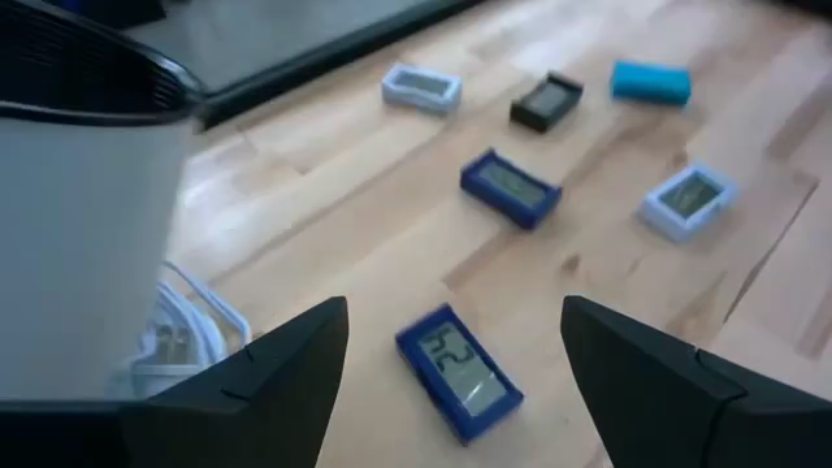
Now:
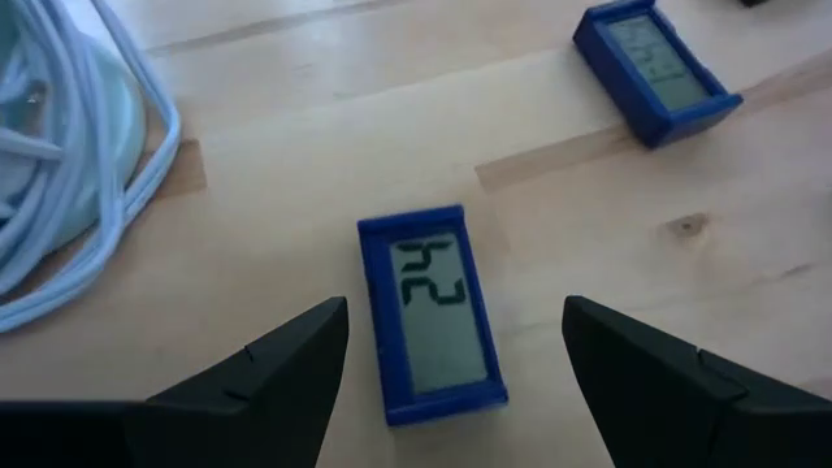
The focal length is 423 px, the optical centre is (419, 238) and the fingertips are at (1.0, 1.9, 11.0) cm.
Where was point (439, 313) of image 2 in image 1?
[464, 368]
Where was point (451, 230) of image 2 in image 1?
[447, 319]
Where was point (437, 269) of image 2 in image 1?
[450, 345]
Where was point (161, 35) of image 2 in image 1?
[210, 271]
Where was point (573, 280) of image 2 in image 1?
[527, 319]
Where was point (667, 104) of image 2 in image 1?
[528, 204]
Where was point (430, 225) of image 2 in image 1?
[435, 321]
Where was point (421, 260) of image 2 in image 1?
[439, 343]
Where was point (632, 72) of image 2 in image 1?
[502, 193]
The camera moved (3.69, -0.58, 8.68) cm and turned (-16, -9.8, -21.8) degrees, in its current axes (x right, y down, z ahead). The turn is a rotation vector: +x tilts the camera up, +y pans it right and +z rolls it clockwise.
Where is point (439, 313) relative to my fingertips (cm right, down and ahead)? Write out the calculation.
In image 1: (464, 368)
Lens distortion: small
Corrected for the turn = (464, 368) rotated by (16, 9.8, 21.8) degrees = (505, 271)
Parallax in x = 505 - 439 = 66 px
Pixels from centre = 505 - 419 = 86 px
Depth = (focal length * move right - pixels from centre * move ahead) / parallax = (423 * 3.69 - 86 * 8.68) / 66 = (1560.87 - 746.48) / 66 = 814.39 / 66 = 12.3 cm
Right of the camera = (x - centre x) * depth / focal length = (439 - 419) * 12.3 / 423 = 0.6 cm
Down from the camera = (y - centre y) * depth / focal length = (313 - 238) * 12.3 / 423 = 2.2 cm
From the fingertips = (right, down, depth) - fingertips = (0.6, 2.2, 12.3) - (1.0, 1.9, 11.0) = (-0.4, 0.3, 1.3) cm
Between the fingers? maybe
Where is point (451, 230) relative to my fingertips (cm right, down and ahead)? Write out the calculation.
In image 1: (447, 319)
Lens distortion: small
Corrected for the turn = (447, 319) rotated by (16, 9.8, 21.8) degrees = (509, 221)
Parallax in x = 509 - 451 = 58 px
Pixels from centre = 509 - 419 = 90 px
Depth = (focal length * move right - pixels from centre * move ahead) / parallax = (423 * 3.69 - 90 * 8.68) / 58 = (1560.87 - 781.2) / 58 = 779.67 / 58 = 13.4 cm
Right of the camera = (x - centre x) * depth / focal length = (451 - 419) * 13.4 / 423 = 1.0 cm
Down from the camera = (y - centre y) * depth / focal length = (230 - 238) * 13.4 / 423 = -0.3 cm
From the fingertips = (right, down, depth) - fingertips = (1.0, -0.3, 13.4) - (1.0, 1.9, 11.0) = (0.0, -2.2, 2.4) cm
Between the fingers? no
